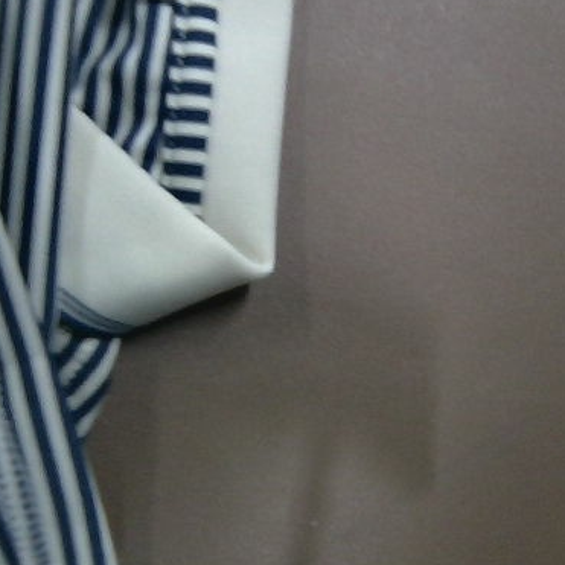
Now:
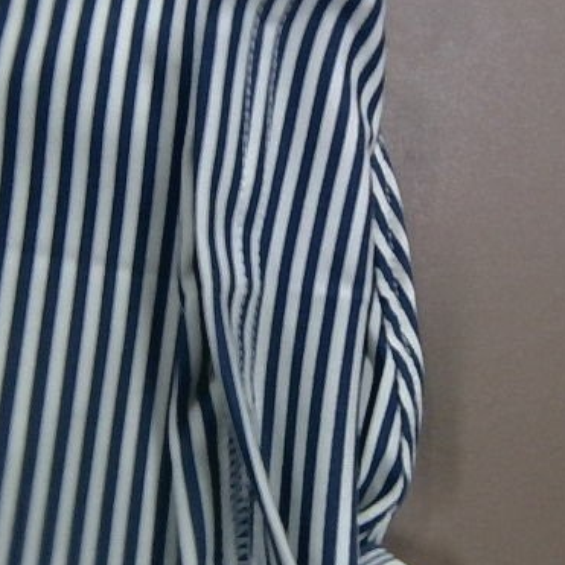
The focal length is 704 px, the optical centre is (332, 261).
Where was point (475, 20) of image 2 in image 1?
out of view
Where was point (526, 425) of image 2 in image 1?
out of view
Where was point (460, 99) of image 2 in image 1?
out of view
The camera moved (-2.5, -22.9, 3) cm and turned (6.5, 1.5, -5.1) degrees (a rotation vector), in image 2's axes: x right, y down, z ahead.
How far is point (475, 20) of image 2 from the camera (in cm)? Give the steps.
Same point in image 1: out of view, so can't triangulate
Depth ≈ 20.9 cm
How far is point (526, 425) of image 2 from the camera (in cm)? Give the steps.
Same point in image 1: out of view, so can't triangulate
Depth ≈ 19.7 cm
